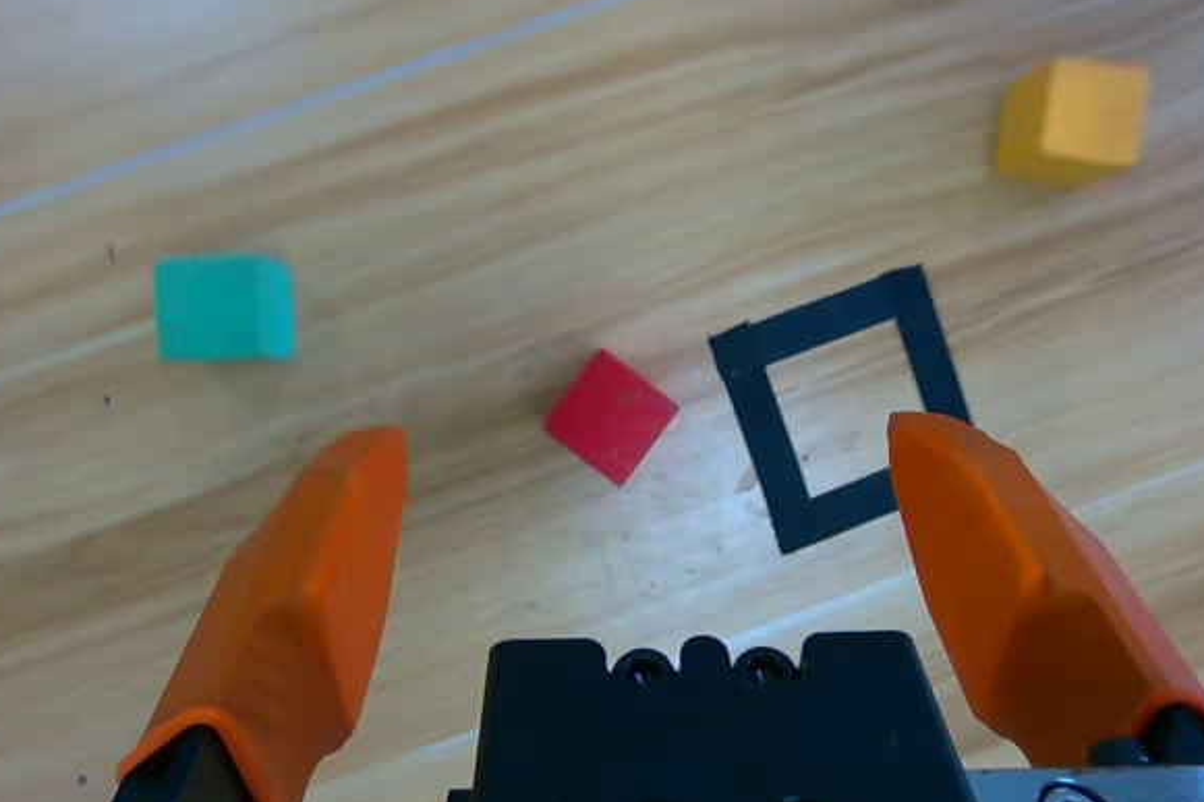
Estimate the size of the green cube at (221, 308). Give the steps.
Actual size: about 5.2 cm
Endpoints: (156, 308), (293, 308)
Apparent size = 293 - 156 = 137 px
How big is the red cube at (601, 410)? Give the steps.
Actual size: about 4.0 cm
Endpoints: (570, 387), (651, 447)
Apparent size = sqrt((651 - 570)^2 + (447 - 387)^2) = 101 px
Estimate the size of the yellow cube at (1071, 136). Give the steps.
Actual size: about 5.0 cm
Endpoints: (1066, 184), (1080, 60)
Apparent size = sqrt((1080 - 1066)^2 + (184 - 60)^2) = 125 px
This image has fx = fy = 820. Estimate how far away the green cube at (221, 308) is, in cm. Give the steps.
Depth = focal length * actual size / apparent size = 820 * 5.2 / 137 = 31.1 cm
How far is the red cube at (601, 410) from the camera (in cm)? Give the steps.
Depth = focal length * actual size / apparent size = 820 * 4.0 / 101 = 32.5 cm
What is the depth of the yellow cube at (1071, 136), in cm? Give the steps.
Depth = focal length * actual size / apparent size = 820 * 5.0 / 125 = 32.8 cm
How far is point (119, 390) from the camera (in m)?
0.35
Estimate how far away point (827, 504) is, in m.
0.37
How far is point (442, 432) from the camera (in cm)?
35.8
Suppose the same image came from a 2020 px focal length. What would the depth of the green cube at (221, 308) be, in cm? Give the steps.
Depth = focal length * actual size / apparent size = 2020 * 5.2 / 137 = 76.7 cm
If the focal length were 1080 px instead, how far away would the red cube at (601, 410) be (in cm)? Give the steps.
Depth = focal length * actual size / apparent size = 1080 * 4.0 / 101 = 42.8 cm
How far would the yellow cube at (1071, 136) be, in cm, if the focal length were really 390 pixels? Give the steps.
Depth = focal length * actual size / apparent size = 390 * 5.0 / 125 = 15.6 cm
